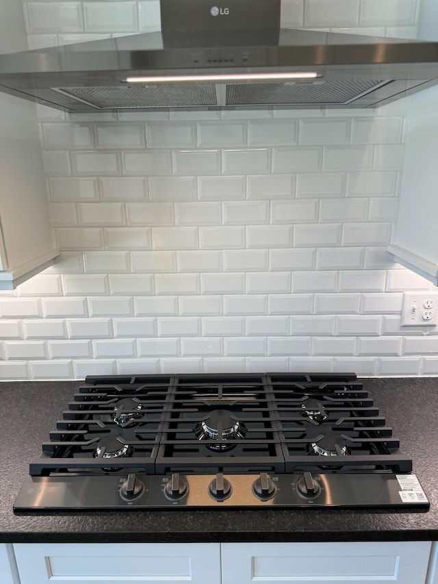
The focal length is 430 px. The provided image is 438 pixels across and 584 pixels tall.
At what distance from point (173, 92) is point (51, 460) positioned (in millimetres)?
952

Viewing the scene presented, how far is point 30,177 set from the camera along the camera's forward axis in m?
1.25

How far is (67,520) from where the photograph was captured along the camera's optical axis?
95cm

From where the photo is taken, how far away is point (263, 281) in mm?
1451

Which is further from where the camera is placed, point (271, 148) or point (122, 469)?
point (271, 148)

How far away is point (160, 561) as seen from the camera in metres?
0.96

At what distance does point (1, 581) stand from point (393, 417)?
1110mm

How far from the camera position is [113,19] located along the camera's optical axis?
1239 millimetres

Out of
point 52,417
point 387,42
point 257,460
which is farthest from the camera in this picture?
point 52,417

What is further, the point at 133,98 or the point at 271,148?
the point at 271,148

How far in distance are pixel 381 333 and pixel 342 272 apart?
267 millimetres

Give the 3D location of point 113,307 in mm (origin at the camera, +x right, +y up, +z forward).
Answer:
(-362, -54, 1477)

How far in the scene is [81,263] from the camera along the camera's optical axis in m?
1.43

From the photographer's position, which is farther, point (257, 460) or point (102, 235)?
point (102, 235)

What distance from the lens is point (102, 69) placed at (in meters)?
0.80

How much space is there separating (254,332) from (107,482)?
69cm

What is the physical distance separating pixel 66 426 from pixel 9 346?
18.4 inches

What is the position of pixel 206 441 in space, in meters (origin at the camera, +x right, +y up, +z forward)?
(-0.03, -0.39, 1.13)

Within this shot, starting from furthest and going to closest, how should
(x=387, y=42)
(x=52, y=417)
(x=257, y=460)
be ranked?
(x=52, y=417) > (x=257, y=460) > (x=387, y=42)

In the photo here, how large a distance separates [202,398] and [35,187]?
0.82 metres

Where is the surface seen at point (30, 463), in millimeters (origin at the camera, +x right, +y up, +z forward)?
(-473, -429, 1076)

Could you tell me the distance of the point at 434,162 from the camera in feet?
3.74

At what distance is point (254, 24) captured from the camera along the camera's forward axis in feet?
2.96
